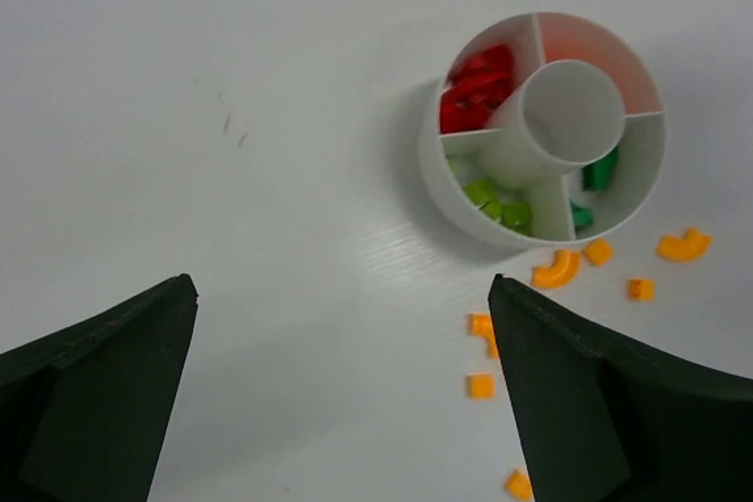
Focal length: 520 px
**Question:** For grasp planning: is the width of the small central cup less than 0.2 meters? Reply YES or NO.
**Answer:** YES.

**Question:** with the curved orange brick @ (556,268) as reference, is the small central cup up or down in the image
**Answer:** Up.

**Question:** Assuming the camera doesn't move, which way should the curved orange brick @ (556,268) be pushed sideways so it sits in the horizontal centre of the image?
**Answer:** Left.

